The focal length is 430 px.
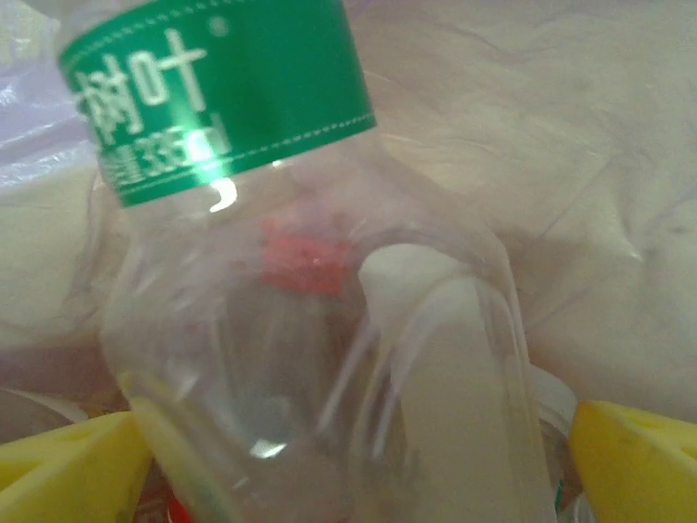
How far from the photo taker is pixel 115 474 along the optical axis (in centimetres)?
8.2

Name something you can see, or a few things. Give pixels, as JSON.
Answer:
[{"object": "green-labelled bottle", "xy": [219, 98]}]

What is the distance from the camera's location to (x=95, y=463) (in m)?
0.076

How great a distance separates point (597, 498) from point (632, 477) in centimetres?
1.5

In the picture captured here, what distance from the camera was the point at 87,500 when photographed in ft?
0.243

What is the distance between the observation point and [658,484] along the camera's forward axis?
6.7cm

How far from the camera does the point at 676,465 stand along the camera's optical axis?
6.4cm

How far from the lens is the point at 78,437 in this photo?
0.259 feet

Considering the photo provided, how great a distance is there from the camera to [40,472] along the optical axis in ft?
0.218

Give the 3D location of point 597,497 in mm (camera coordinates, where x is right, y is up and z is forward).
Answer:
(50, -48, 85)

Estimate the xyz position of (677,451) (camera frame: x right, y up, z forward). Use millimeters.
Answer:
(52, -30, 67)

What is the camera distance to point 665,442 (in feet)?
0.228
